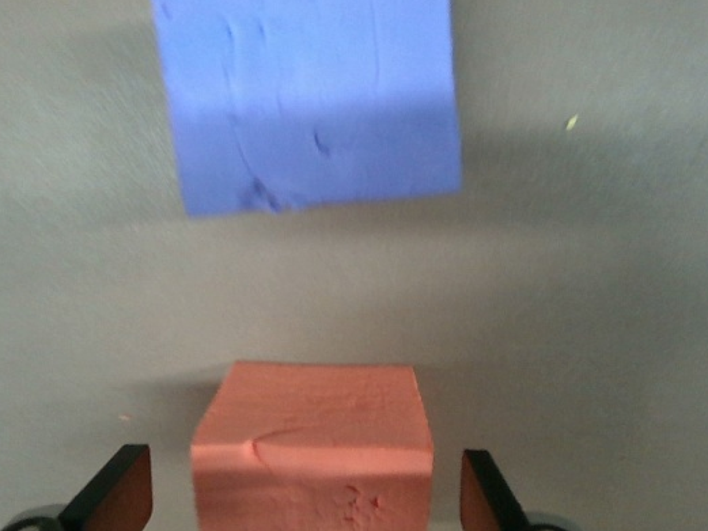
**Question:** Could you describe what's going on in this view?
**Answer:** Two blocks with dented, worn surfaces rest on a plain gray surface, a blue one at the top and an orange-red one at the bottom. The dark tips of a gripper show on either side of the lower block. A few tiny specks are scattered on the surface, and soft shadows fall across it.

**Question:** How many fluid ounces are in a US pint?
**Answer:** A US pint contains 16 US fluid ounces.

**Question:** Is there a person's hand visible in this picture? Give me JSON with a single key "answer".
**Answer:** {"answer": "no"}

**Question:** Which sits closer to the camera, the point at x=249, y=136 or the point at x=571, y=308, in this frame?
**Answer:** The point at x=249, y=136

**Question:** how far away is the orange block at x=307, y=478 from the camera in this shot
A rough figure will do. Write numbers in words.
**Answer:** Thirteen centimetres

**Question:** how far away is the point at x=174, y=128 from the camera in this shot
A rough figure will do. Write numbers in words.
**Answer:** Eleven centimetres

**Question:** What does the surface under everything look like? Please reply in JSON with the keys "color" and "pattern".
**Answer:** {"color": "gray", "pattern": "plain"}

